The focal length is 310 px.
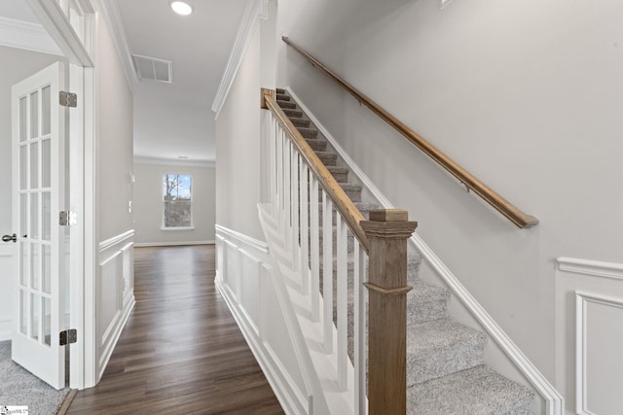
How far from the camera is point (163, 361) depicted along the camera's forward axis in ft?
7.79

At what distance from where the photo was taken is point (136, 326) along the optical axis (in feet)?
10.1

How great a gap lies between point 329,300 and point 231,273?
8.08 ft

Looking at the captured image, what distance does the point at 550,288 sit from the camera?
1476mm

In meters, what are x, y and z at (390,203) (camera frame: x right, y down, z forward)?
(0.63, -0.03, 2.47)

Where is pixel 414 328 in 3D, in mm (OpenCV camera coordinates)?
(596, 701, 1800)

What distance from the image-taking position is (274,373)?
2023mm

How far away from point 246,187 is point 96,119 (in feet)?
3.86

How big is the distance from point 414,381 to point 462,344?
35 cm

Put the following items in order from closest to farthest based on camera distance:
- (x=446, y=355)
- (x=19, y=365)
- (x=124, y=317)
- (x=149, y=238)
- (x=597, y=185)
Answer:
(x=597, y=185) < (x=446, y=355) < (x=19, y=365) < (x=124, y=317) < (x=149, y=238)

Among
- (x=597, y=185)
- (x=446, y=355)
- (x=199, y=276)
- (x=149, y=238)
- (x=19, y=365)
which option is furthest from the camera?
(x=149, y=238)

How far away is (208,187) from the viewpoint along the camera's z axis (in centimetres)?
1030

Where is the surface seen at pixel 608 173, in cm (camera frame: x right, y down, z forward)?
(123, -14, 128)

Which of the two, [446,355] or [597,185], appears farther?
[446,355]

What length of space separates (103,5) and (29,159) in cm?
120

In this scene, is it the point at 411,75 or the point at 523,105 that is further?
the point at 411,75

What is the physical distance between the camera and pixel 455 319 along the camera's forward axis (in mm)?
1910

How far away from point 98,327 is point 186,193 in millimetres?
8637

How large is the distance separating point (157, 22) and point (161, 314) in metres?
2.89

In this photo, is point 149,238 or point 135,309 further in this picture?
point 149,238

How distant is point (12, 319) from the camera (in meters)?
2.43

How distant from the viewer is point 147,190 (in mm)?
9570

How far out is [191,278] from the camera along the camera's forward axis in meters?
5.16
